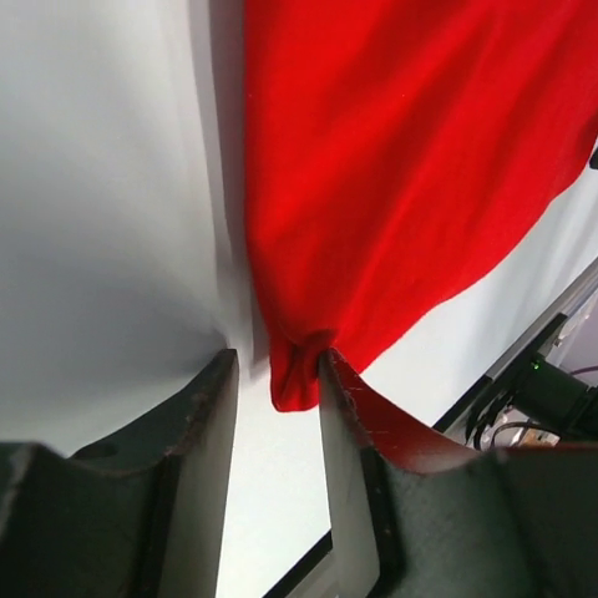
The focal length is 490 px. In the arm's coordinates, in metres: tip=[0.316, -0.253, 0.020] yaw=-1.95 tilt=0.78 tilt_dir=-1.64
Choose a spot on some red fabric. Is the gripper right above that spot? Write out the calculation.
Red fabric: at (419, 127)
Where the gripper would land: (251, 343)
Offset right in the picture: about 0.063 m
Offset up in the picture: about 0.056 m
Picture right, in the arm's axes = (cos(yaw), sin(yaw)) = (cos(-1.95), sin(-1.95)) = (-0.370, -0.929)
Picture up, in the arm's axes = (-sin(yaw), cos(yaw)) = (0.929, -0.370)
Move = offset right * picture right + offset up * picture up = 0.063 * (-0.370, -0.929) + 0.056 * (0.929, -0.370) = (0.029, -0.079) m
New position = tip + move = (0.316, -0.253) + (0.029, -0.079) = (0.345, -0.332) m
Length of the move = sqrt(0.029^2 + (-0.079)^2) = 0.084 m
Lined up (within 0.02 m)? 0.084 >= 0.02, so no
